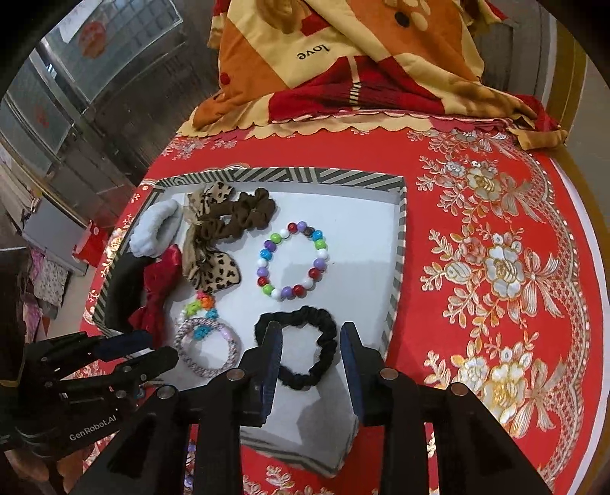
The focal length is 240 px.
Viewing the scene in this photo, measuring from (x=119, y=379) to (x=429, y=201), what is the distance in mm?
286

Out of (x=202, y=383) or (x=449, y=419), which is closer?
(x=449, y=419)

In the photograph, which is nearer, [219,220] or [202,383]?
[202,383]

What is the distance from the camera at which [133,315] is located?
0.657 feet

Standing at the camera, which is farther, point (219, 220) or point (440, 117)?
point (440, 117)

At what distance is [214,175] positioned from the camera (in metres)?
0.243

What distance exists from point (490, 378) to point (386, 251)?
0.140m

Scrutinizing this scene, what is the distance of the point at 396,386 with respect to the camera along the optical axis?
0.070 meters

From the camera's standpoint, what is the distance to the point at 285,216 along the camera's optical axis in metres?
0.226

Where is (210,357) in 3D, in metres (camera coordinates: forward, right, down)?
(0.185, -0.085, 0.077)

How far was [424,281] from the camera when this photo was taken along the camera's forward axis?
0.567 ft

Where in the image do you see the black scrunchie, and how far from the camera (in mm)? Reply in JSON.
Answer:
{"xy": [300, 347], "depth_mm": 172}

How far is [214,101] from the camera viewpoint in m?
0.380

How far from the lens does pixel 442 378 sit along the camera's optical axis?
0.139 m

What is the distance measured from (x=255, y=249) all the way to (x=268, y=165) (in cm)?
12.9

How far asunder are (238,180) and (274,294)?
0.458 feet

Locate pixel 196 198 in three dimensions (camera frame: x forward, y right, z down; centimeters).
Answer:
(24.0, -12.8, -8.3)

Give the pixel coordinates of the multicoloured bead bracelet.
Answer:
[293,262]

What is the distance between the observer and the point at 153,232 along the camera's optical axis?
216mm
